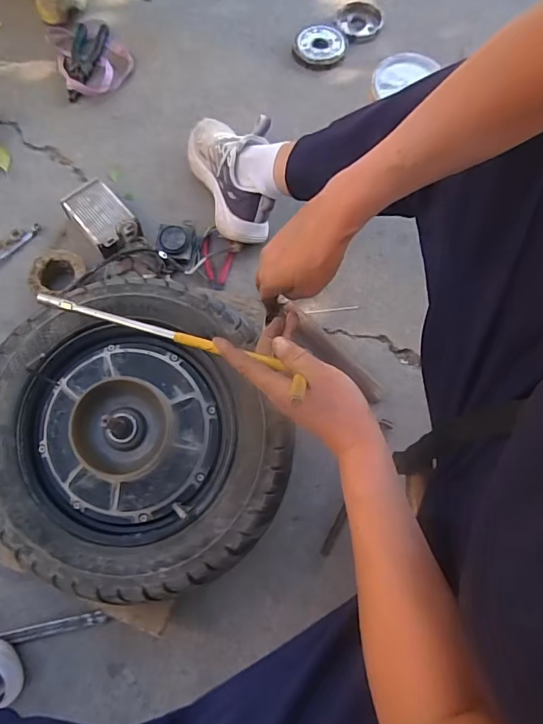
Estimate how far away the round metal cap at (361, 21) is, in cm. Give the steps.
Edge pixels: (333, 21), (383, 21)
Actual span ≈ 10.5 cm
Span in the image = 383 − 333 = 50 px
Focal length ≈ 450 px
Distance from the camera = focal length × actual span ÷ span in the image = 450 × 10.5 ÷ 50 = 94.5 cm
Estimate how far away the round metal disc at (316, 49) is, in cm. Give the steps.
Edge pixels: (292, 47), (348, 47)
Actual span ≈ 11.5 cm
Span in the image = 348 − 292 = 56 px
Distance from the camera = focal length × actual span ÷ span in the image = 450 × 11.5 ÷ 56 = 92.4 cm
